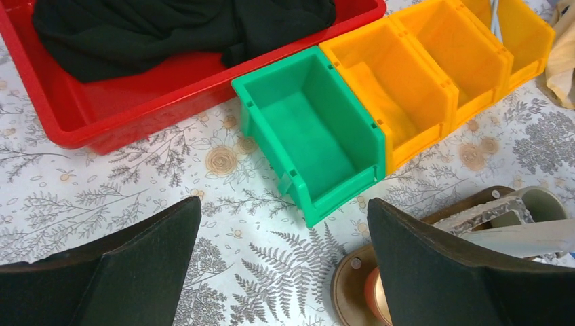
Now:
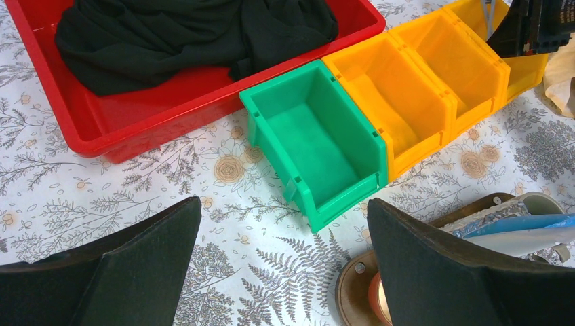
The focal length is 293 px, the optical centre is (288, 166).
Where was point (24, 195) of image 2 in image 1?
[3, 188]
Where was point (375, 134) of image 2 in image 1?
[373, 126]
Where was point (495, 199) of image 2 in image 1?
[493, 192]
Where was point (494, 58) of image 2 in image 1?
[497, 45]
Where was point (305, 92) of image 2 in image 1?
[301, 80]
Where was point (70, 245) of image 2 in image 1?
[54, 241]
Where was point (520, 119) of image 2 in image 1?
[520, 110]
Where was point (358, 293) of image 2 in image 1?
[354, 289]
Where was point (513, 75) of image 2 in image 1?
[516, 64]
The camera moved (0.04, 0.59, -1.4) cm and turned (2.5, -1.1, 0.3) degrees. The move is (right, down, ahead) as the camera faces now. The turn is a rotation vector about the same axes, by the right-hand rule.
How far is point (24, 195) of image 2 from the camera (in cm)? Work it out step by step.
In image 1: (3, 188)
Lens distortion: small
With the camera's turn undone = (3, 188) rotated by (-2.5, 1.1, -0.3) degrees = (13, 202)
Disparity in x = 13 - 24 = -11 px
Pixels from centre = 13 - 288 = -275 px
Depth = (focal length * move right - pixels from centre * move ahead) / disparity = (293 * 0.04 - (-275) * (-1.4)) / (-11) = (11.72 - 385) / (-11) = -373.28 / (-11) = 33.9 cm
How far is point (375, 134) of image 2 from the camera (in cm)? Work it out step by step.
In image 1: (373, 126)
Lens distortion: small
With the camera's turn undone = (373, 126) rotated by (-2.5, 1.1, -0.3) degrees = (379, 138)
Disparity in x = 379 - 375 = 4 px, too small to triangulate
Depth ≈ 34.8 cm
